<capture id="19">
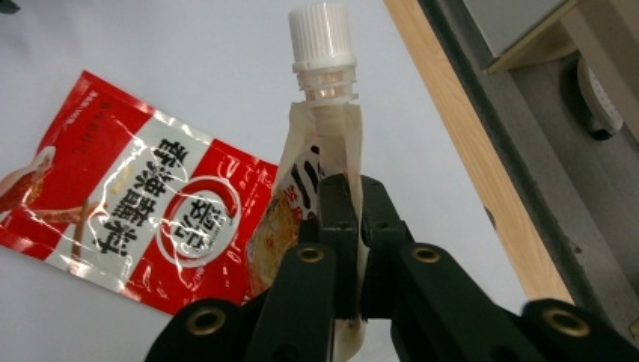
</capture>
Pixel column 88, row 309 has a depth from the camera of 24.8 centimeters.
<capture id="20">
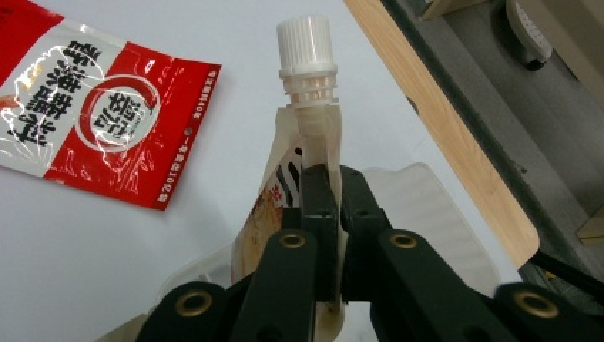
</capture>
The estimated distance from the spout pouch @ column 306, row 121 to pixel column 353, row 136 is 26.1 centimeters.
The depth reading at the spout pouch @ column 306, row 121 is 10.4 centimeters.
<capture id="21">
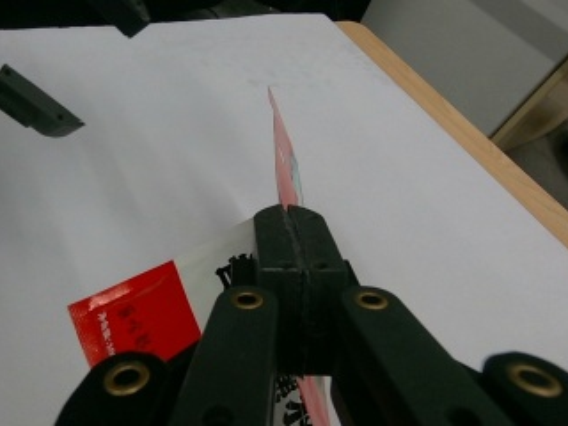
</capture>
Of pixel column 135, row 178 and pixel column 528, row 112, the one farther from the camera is pixel column 528, row 112.
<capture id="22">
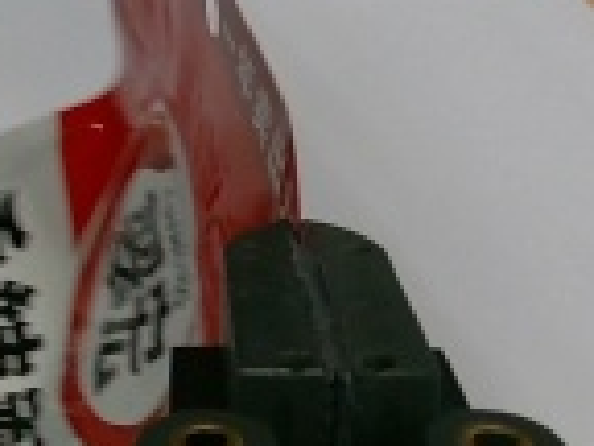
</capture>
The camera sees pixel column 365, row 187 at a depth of 34.2 centimeters.
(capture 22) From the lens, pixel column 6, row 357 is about 20.1 centimeters away.
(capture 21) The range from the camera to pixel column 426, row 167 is 39.4 centimeters.
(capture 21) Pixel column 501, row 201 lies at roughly 39.6 centimeters from the camera.
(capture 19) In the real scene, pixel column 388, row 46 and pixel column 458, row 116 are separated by 14.1 centimeters, point to point.
